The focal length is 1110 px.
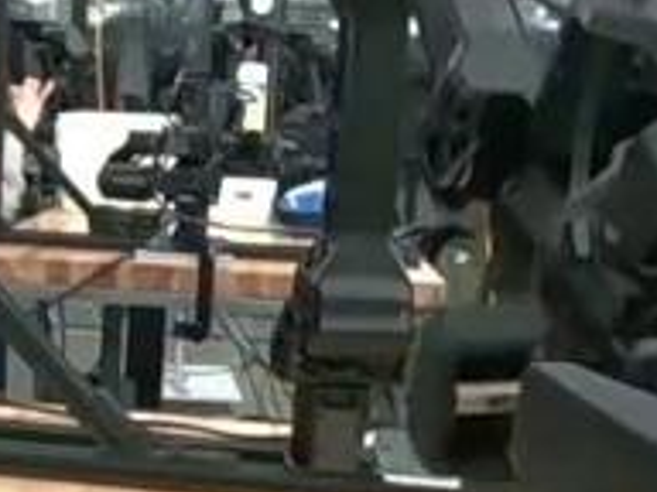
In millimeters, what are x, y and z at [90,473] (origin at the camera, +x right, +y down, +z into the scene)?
(-167, 161, 771)

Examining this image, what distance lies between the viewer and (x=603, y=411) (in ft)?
0.330

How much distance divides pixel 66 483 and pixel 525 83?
17.06 inches

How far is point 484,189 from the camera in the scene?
0.512 m

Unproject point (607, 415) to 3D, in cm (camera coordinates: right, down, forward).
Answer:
(2.2, 1.4, 10.0)

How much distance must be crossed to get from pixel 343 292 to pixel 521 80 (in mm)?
251

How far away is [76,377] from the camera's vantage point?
2.540ft

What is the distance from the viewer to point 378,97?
73.2 cm

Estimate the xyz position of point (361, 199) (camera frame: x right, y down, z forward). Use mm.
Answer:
(17, -30, 744)

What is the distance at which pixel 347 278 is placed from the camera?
0.739 m

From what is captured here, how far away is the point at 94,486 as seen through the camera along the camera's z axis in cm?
76.2

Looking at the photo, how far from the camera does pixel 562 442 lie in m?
0.107

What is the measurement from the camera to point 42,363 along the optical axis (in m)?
0.760

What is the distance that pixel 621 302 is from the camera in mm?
399
